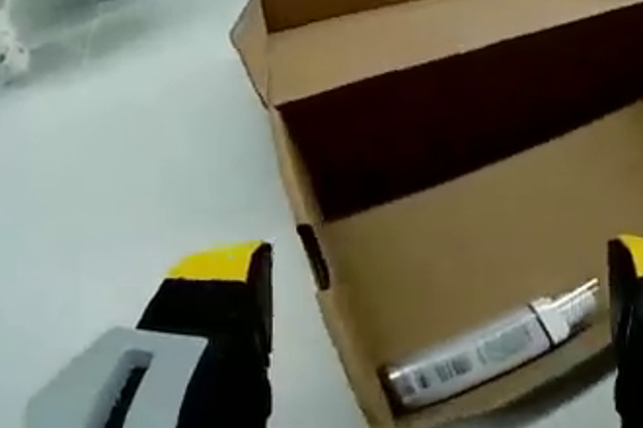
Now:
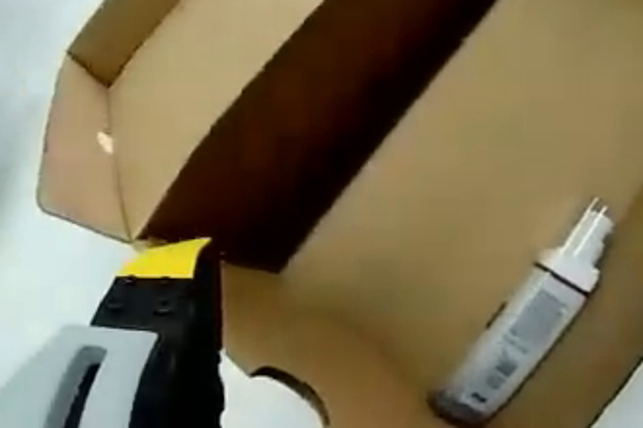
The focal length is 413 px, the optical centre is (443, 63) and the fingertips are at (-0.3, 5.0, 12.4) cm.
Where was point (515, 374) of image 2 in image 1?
[465, 376]
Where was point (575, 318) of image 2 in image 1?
[535, 359]
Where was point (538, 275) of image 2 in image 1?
[526, 313]
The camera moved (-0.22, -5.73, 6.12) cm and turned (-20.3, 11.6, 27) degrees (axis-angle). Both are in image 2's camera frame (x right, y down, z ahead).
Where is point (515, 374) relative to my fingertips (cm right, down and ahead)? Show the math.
In image 1: (465, 376)
Lens distortion: too large to triangulate
Depth by eye ≈ 13.6 cm
Right of the camera ≈ 3.0 cm
Down from the camera ≈ 13.2 cm
Offset = (right, down, depth) − fingertips = (3.0, 13.2, 13.6) − (-0.3, 5.0, 12.4) = (3.3, 8.2, 1.2) cm
Would the fingertips close on that exact spot? no
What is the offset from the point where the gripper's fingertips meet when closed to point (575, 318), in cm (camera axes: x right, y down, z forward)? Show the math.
In image 1: (535, 359)
Lens distortion: large, but it mostly cancels out here
Without the rotation = (535, 359) rotated by (20.3, -11.6, -27) degrees = (516, 133)
Shift in y = 133 − 318 = -185 px
Pixels from centre = 133 − 63 = 70 px
Depth = (focal length × move down − pixels from centre × move ahead) ÷ shift = (413 × (-5.73) − 70 × 6.12) ÷ (-185) = (-2366.49 − 428.4) ÷ (-185) = -2794.89 ÷ (-185) = 15.1 cm
Right of the camera ≈ 5.9 cm
Down from the camera ≈ 11.3 cm
Offset = (right, down, depth) − fingertips = (5.9, 11.3, 15.1) − (-0.3, 5.0, 12.4) = (6.2, 6.3, 2.7) cm
Would the fingertips close on that exact spot? no
